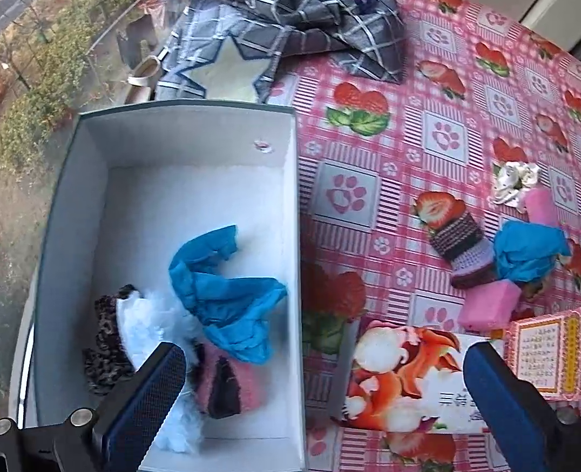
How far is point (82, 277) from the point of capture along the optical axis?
0.878ft

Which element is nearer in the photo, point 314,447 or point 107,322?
point 107,322

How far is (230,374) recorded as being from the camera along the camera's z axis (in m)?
0.249

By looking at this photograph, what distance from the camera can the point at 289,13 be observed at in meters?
0.359

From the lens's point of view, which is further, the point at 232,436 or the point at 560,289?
the point at 560,289

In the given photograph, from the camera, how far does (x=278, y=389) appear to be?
27.6 centimetres

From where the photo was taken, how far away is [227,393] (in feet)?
0.795

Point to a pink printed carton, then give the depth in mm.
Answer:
[565, 351], 181 mm

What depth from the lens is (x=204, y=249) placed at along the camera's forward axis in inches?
11.03

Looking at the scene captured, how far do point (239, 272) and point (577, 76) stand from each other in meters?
0.801

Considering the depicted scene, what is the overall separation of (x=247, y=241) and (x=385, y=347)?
0.161 m

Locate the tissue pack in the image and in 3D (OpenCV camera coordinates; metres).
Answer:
[413,379], at (0.095, 0.113, 0.230)

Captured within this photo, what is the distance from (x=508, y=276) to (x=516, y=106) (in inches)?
13.77

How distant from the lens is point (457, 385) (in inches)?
9.09

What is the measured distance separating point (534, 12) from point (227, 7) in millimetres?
1615

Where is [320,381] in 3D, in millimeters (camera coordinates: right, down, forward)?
(26, 134, 286)

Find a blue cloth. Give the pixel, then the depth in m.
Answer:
(224,292), 0.275 m

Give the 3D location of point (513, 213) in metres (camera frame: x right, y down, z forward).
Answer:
(0.295, -0.034, 0.369)

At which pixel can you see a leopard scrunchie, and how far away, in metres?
(104, 351), 0.240 metres

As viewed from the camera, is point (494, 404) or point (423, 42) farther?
point (423, 42)

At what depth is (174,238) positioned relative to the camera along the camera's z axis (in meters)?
0.312

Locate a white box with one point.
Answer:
[278,216]
